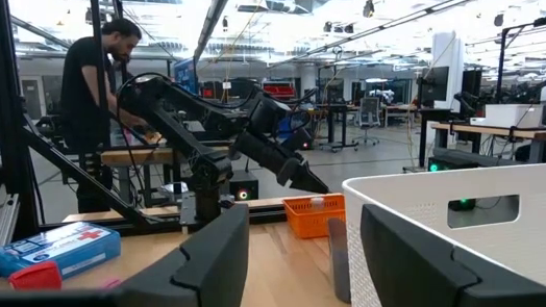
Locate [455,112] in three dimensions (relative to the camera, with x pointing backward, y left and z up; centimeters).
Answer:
(-364.4, -199.0, 44.2)

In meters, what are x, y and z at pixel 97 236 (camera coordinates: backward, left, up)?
(-0.597, 0.311, -0.148)

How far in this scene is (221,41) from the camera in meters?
5.479

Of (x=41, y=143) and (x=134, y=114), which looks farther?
(x=134, y=114)

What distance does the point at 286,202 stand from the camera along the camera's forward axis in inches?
30.17

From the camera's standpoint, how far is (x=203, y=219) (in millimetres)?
758

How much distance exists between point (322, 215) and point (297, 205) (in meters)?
0.091

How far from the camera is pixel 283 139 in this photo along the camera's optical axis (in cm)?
73.9

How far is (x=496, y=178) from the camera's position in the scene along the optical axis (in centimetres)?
28.9

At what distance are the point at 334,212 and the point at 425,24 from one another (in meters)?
5.786

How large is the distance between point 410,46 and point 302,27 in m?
1.884

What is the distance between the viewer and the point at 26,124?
649 millimetres

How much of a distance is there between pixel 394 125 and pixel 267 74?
2.585m

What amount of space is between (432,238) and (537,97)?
13.157 feet

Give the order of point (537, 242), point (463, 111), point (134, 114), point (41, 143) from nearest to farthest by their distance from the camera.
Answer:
point (537, 242)
point (41, 143)
point (134, 114)
point (463, 111)

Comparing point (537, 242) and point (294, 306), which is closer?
point (537, 242)

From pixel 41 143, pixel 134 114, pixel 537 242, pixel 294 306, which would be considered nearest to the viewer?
pixel 537 242

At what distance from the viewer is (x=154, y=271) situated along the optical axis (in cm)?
6.3

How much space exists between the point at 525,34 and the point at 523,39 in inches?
1.70

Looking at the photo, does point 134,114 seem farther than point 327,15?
No

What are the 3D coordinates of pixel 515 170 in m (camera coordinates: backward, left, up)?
(-0.292, -0.213, -0.015)

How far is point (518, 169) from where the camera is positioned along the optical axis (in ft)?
0.959

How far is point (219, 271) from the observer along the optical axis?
6.9 cm
